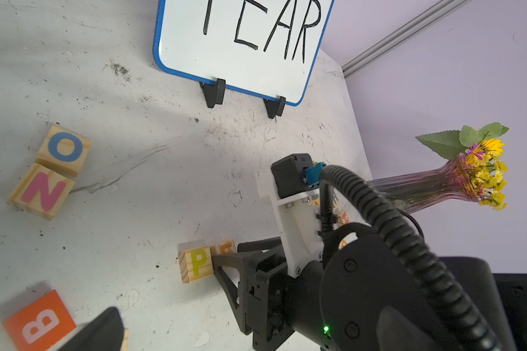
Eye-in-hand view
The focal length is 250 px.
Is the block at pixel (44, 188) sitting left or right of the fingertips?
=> left
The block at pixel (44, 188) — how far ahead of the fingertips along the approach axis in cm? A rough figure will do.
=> about 10 cm
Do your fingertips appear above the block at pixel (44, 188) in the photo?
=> no
